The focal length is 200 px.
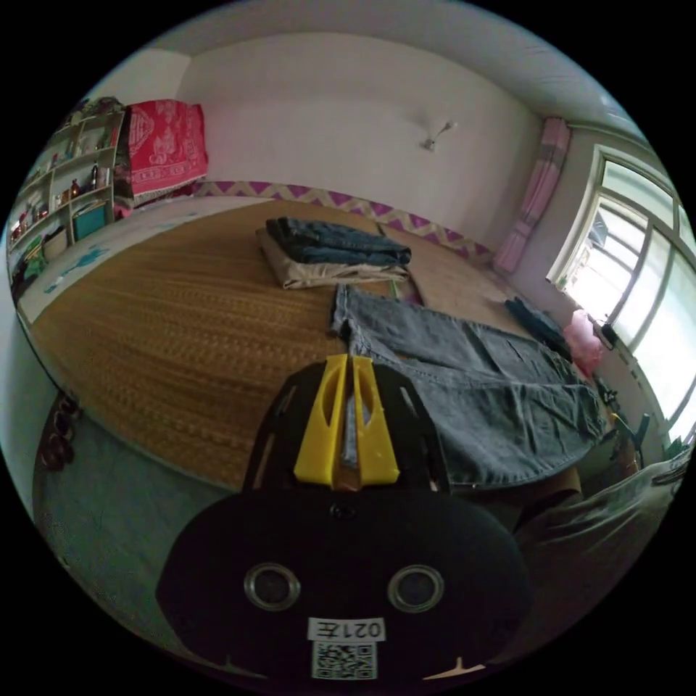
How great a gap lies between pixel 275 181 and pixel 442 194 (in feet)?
6.403

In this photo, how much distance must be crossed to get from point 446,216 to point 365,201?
104.1 cm

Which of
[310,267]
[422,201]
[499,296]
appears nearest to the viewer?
[310,267]

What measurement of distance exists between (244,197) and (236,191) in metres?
0.209

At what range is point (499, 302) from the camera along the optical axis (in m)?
1.237

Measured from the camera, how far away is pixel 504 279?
2222 mm

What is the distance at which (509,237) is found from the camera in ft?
6.393

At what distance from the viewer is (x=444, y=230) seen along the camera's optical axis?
2202mm

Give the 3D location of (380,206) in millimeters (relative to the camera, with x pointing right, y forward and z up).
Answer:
(325, 2014, 1732)

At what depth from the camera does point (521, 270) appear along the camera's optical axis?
199.4cm

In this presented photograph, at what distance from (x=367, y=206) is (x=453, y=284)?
1.637m

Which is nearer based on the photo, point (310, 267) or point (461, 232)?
point (310, 267)

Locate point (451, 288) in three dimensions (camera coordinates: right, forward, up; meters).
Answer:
(0.565, 1.052, 0.376)

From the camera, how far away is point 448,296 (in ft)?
3.036

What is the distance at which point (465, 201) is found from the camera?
1885 millimetres

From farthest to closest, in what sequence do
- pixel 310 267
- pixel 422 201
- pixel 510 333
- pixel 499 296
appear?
pixel 422 201
pixel 499 296
pixel 510 333
pixel 310 267

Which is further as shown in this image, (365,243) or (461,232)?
(461,232)

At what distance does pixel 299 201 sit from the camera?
1881 mm

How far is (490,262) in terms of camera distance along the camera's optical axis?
2401 millimetres

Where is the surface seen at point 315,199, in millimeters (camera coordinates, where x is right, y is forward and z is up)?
(-425, 1898, 1745)

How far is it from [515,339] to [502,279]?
2.063 m

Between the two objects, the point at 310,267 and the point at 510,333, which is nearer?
the point at 310,267

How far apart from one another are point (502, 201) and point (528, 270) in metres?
0.987
